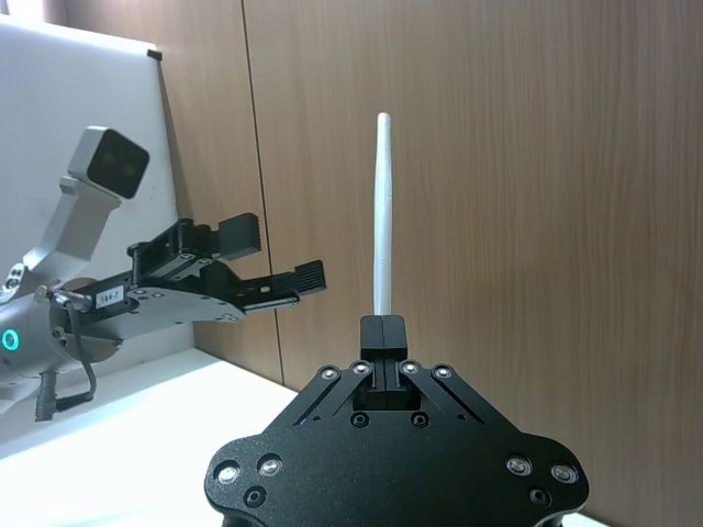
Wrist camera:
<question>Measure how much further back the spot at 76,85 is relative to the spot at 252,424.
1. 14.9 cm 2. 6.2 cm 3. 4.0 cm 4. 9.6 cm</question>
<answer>1</answer>
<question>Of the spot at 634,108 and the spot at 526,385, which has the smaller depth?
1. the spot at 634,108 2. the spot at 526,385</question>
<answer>1</answer>
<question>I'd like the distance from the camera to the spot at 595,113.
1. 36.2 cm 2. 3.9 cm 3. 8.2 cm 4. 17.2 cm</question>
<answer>1</answer>
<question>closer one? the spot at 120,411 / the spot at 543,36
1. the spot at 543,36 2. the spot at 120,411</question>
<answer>1</answer>
